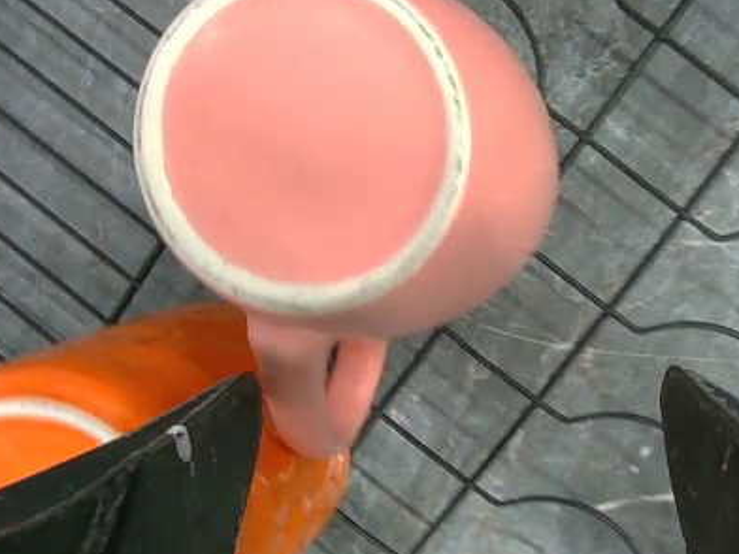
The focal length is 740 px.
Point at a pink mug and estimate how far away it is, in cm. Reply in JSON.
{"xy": [347, 155], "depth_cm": 12.1}
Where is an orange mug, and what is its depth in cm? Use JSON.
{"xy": [32, 413], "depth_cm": 15.0}
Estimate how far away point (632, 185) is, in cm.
23.8
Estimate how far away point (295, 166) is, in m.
0.12
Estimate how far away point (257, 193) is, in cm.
12.3
